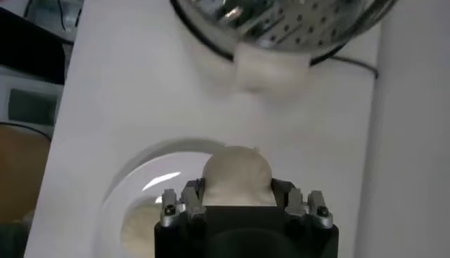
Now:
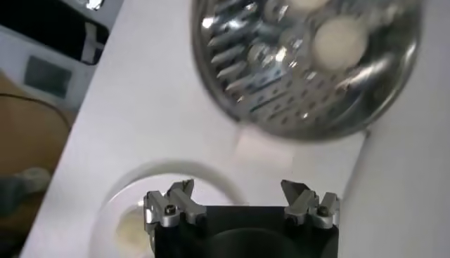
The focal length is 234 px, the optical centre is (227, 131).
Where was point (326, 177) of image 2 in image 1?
[339, 130]
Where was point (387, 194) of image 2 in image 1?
[408, 137]
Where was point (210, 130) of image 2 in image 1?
[204, 103]
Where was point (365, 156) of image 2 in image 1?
[375, 101]
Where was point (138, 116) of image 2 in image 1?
[125, 102]
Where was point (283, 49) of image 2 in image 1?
out of view
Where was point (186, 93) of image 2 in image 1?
[171, 69]
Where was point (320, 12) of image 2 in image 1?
out of view
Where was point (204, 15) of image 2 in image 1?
out of view
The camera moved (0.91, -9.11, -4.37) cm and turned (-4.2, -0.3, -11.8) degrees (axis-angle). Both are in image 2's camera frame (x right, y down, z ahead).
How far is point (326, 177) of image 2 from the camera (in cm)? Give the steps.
Match in image 1: (339, 130)
Lens distortion: small
Without the rotation = (339, 130) rotated by (4.2, 0.3, 11.8) degrees = (340, 136)
Parallax in y = 136 - 177 = -41 px
Pixels from centre = 136 - 131 = 5 px
Depth = (focal length * move down - pixels from centre * move ahead) / parallax = (234 * (-9.11) - 5 * (-4.37)) / (-41) = (-2131.74 - (-21.85)) / (-41) = -2109.89 / (-41) = 51.5 cm
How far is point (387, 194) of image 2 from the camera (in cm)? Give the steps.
Match in image 1: (408, 137)
Lens distortion: small
Without the rotation = (408, 137) rotated by (4.2, 0.3, 11.8) degrees = (406, 157)
Parallax in y = 157 - 194 = -37 px
Pixels from centre = 157 - 131 = 26 px
Depth = (focal length * move down - pixels from centre * move ahead) / parallax = (234 * (-9.11) - 26 * (-4.37)) / (-37) = (-2131.74 - (-113.62)) / (-37) = -2018.12 / (-37) = 54.5 cm
